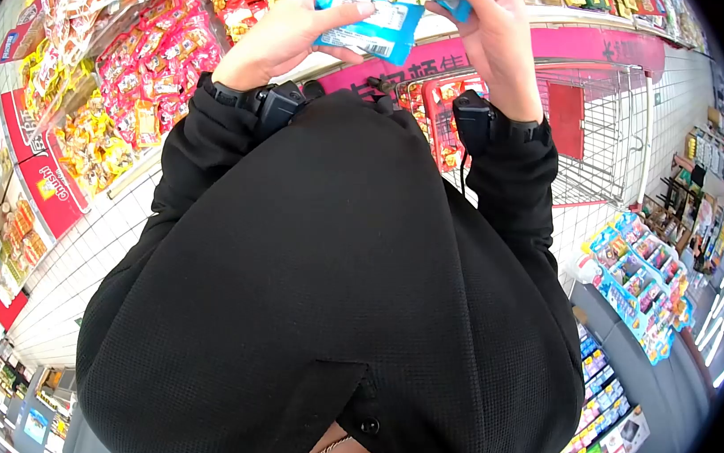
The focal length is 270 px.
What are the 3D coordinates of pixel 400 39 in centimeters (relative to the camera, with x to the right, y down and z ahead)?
(4.2, -17.9, 21.6)

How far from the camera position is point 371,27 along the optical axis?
0.19 meters

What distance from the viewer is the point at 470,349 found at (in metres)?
0.13

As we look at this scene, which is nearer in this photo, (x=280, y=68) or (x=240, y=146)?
(x=280, y=68)

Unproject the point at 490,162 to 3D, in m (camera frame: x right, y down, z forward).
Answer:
(0.138, -0.067, 0.263)

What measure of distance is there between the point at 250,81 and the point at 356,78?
1.16m

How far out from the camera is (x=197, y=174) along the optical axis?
0.765 ft

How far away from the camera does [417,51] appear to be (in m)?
1.19

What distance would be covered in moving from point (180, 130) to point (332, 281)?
22.3cm

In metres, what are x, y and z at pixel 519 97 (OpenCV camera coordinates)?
(0.140, -0.111, 0.190)

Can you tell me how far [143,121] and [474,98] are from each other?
2.000 ft

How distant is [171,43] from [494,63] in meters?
0.56

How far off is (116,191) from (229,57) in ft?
2.56

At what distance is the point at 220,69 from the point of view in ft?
0.62

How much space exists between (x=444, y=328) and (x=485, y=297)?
57 mm

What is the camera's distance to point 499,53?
16.3cm

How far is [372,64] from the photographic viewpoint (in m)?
1.18

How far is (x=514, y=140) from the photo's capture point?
224 mm

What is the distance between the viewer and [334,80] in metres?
1.18
